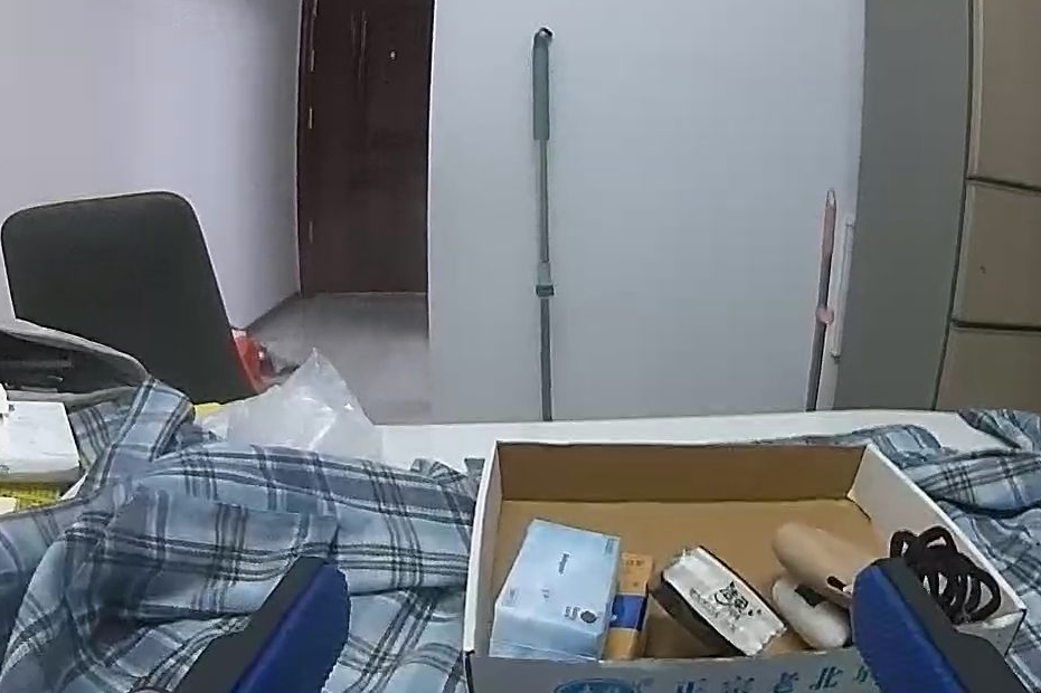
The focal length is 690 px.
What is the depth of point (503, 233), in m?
1.445
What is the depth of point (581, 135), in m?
1.399
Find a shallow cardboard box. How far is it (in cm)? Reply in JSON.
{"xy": [660, 499], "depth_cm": 41.7}
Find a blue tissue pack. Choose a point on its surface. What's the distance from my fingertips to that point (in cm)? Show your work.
Where the fingertips would meet: pixel (599, 553), depth ≈ 13.1 cm
Blue tissue pack: pixel (555, 599), depth ≈ 25.2 cm
Ahead = object depth - fingertip depth = 25.2 - 13.1 = 12.1 cm
Right of the fingertips ≈ -1.7 cm
Down from the fingertips ≈ 5.1 cm
Straight-line distance = sqrt(ahead^2 + right^2 + down^2) = sqrt(12.1^2 + (-1.7)^2 + 5.1^2) = 13.2 cm
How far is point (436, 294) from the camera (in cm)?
147.2
